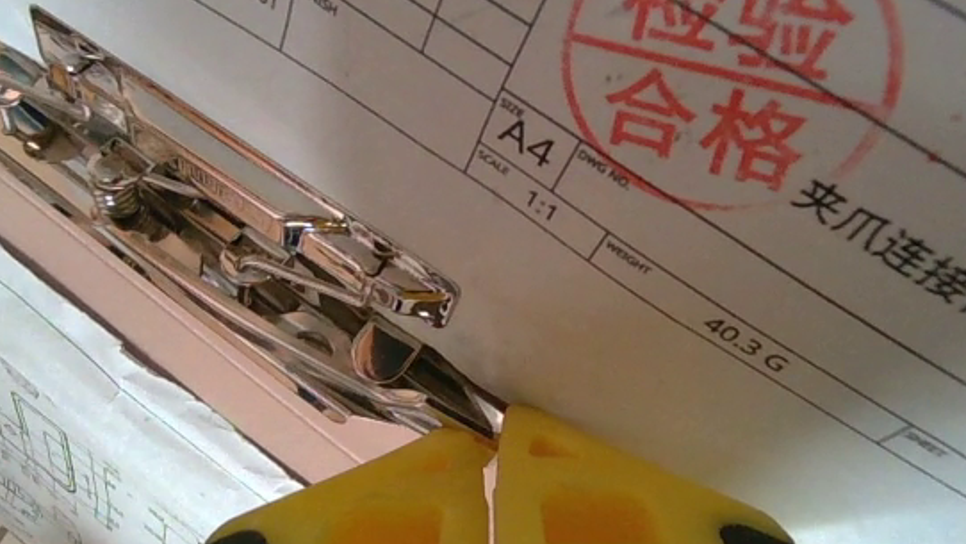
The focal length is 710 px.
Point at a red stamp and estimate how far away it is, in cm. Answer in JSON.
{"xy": [717, 65], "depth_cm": 5.7}
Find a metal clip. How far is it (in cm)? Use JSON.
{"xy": [278, 268], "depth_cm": 10.4}
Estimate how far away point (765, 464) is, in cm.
8.0
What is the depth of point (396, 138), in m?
0.079
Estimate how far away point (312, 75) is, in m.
0.081
